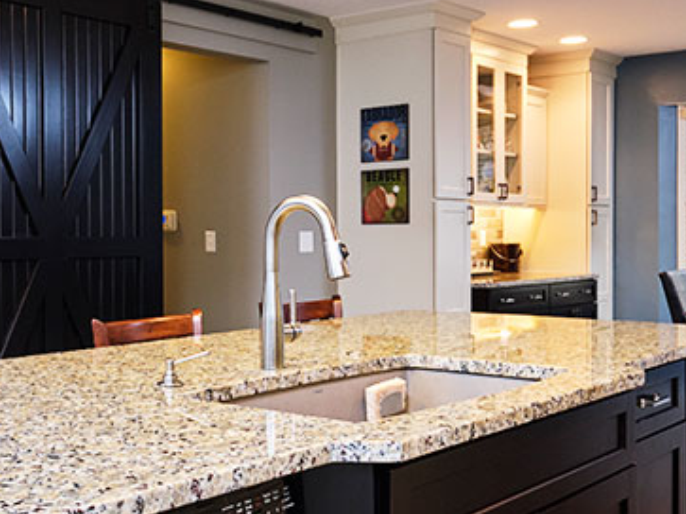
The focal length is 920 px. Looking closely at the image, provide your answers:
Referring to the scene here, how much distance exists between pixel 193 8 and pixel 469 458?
3.71 metres

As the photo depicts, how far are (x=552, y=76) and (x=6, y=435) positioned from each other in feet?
21.1

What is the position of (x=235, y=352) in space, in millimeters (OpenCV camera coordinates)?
(-266, 231, 2225)

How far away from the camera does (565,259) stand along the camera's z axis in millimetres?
7162

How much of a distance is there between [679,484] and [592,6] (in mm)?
3777

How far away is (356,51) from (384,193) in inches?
34.9

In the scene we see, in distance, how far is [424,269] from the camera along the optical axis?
555cm

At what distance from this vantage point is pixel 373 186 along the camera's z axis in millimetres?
5709

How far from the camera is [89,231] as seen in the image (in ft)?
13.5

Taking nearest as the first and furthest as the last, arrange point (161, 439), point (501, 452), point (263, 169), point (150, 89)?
point (161, 439) → point (501, 452) → point (150, 89) → point (263, 169)

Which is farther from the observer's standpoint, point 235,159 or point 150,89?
point 235,159

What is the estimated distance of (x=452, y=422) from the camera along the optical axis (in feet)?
4.80

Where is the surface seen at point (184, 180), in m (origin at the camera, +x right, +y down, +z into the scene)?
(-1.03, -0.49, 5.86)

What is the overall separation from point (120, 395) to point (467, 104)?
177 inches

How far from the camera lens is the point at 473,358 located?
224 cm

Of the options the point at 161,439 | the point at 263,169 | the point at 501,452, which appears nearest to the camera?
the point at 161,439

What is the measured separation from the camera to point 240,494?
3.83 ft

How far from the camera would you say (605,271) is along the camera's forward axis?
7352 millimetres

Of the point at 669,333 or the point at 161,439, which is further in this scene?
the point at 669,333

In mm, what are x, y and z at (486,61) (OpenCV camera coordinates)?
(865, -1236, 6129)

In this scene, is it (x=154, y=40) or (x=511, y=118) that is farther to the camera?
(x=511, y=118)

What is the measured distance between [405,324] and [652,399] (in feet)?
3.05

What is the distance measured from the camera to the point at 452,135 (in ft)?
18.6
